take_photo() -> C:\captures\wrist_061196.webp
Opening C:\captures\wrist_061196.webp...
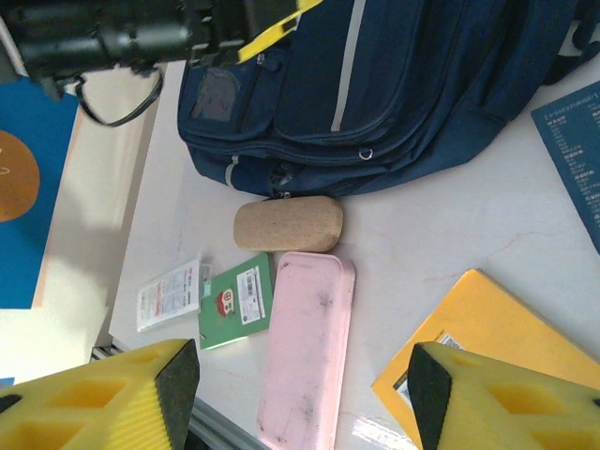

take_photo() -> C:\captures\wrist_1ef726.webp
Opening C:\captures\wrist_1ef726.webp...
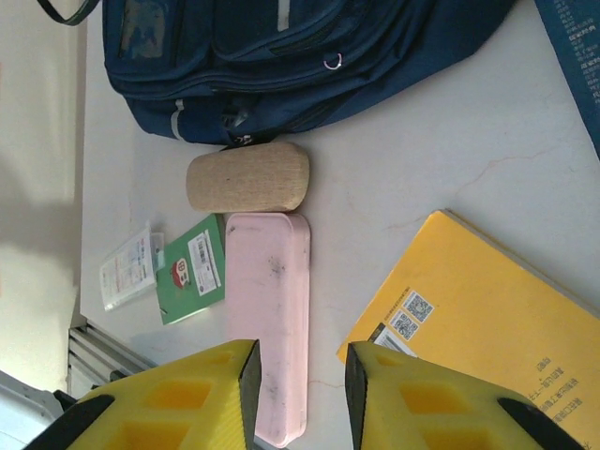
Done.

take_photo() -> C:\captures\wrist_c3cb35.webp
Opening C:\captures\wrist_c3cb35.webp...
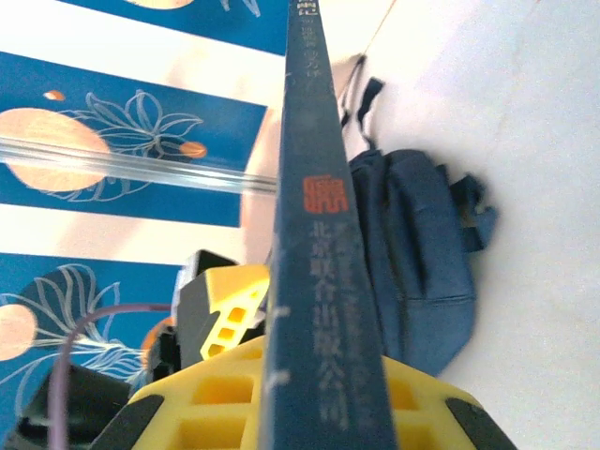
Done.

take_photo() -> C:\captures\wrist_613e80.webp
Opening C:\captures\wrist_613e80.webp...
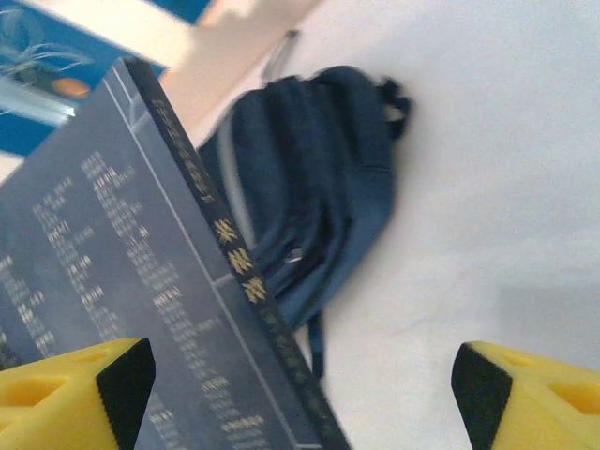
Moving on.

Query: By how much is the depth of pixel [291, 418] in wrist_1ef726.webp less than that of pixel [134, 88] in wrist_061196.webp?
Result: 19.6 inches
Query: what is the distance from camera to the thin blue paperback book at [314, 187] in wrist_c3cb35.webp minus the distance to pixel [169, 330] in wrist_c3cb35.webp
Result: About -7.1 inches
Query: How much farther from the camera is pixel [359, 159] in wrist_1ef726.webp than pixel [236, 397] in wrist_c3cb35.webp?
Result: 8.8 inches
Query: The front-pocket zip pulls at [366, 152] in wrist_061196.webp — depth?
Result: About 13.3 inches
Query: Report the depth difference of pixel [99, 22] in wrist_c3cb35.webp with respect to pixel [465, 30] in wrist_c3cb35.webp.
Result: About 7.1 inches
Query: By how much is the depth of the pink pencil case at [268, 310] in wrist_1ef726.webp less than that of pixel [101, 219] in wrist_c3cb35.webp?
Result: 19.7 inches
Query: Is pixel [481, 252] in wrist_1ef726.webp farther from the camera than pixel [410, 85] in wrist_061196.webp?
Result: No
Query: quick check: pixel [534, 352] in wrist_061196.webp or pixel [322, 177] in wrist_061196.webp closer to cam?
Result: Pixel [534, 352] in wrist_061196.webp
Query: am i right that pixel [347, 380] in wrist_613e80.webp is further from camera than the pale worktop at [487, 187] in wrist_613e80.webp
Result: Yes
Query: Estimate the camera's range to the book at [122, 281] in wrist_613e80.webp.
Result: About 4.5 inches
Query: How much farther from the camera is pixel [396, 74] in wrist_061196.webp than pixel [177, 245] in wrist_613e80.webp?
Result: 8.1 inches
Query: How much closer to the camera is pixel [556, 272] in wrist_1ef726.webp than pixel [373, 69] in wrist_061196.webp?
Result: 4.5 inches
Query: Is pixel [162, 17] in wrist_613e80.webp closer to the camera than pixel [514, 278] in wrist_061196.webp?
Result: No
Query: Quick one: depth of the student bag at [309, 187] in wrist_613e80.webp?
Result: About 13.8 inches
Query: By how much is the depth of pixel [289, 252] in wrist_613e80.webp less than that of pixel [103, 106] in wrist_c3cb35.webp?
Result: 14.4 inches
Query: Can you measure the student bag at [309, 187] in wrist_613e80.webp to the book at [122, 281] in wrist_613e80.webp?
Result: About 9.8 inches
